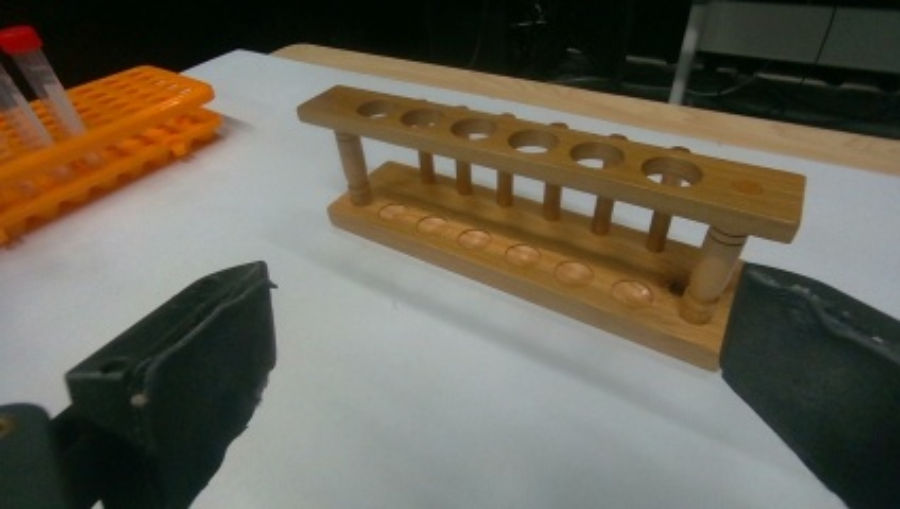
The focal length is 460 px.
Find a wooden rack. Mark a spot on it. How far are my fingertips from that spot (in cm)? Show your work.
Where the fingertips would meet: at (485, 281), depth ≈ 11.2 cm
Wooden rack: at (642, 285), depth ≈ 23.3 cm
Ahead = object depth − fingertip depth = 23.3 − 11.2 = 12.1 cm
Right of the fingertips ≈ 8.9 cm
Down from the fingertips ≈ 0.9 cm
Straight-line distance = √(ahead² + right² + down²) = √(12.1² + 8.9² + 0.9²) = 15.0 cm
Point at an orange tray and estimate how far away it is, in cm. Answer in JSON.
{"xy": [147, 121], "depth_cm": 36.7}
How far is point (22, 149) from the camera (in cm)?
33.3
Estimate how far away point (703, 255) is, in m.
0.19
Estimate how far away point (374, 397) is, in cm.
21.4
